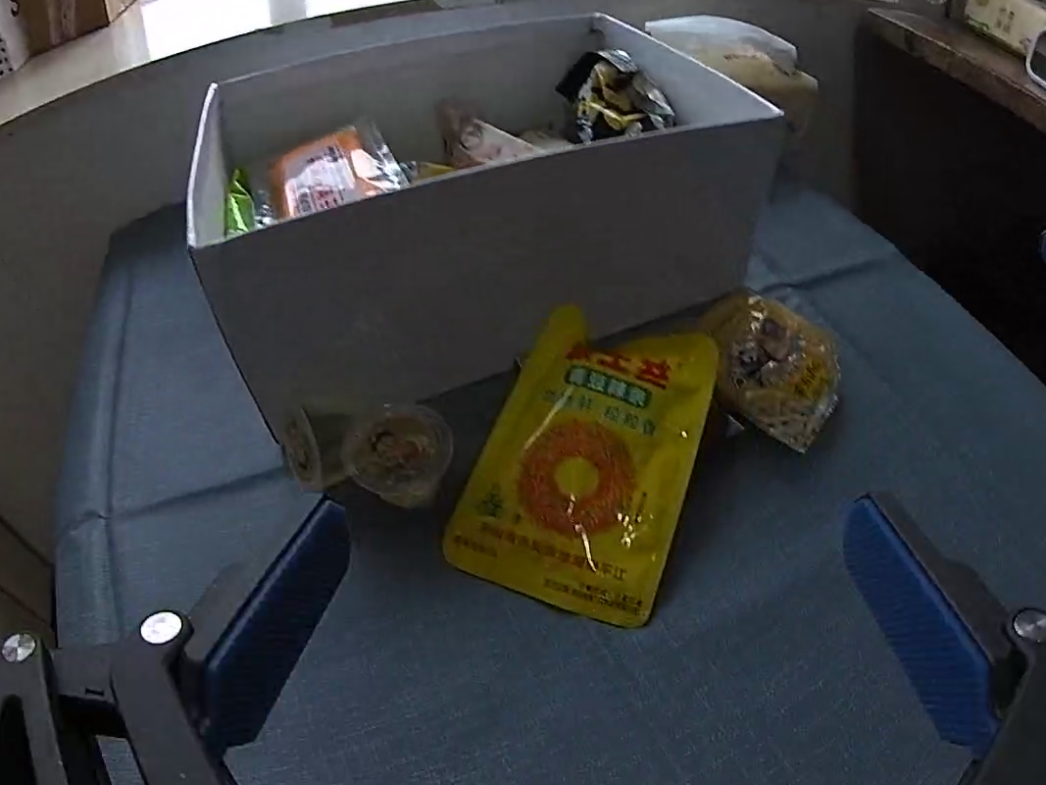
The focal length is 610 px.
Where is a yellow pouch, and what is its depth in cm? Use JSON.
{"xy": [571, 503], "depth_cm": 23.2}
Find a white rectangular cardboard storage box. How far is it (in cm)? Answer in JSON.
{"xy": [418, 291], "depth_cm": 24.6}
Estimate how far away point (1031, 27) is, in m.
0.546
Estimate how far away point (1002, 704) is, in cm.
5.3
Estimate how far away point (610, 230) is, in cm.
28.1
